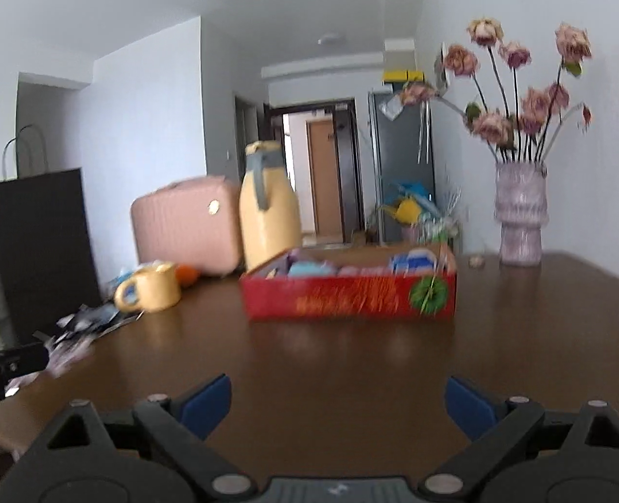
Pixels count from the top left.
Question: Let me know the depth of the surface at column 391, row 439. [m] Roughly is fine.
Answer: 0.26 meters

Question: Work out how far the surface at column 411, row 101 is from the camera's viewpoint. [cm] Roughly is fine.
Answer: 66 centimeters

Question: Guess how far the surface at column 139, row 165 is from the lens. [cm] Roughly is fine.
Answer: 311 centimeters

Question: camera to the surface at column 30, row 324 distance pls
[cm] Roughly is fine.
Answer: 53 centimeters

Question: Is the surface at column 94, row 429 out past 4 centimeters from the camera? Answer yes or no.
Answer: yes

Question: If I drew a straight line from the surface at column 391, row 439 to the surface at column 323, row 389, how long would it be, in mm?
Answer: 104 millimeters

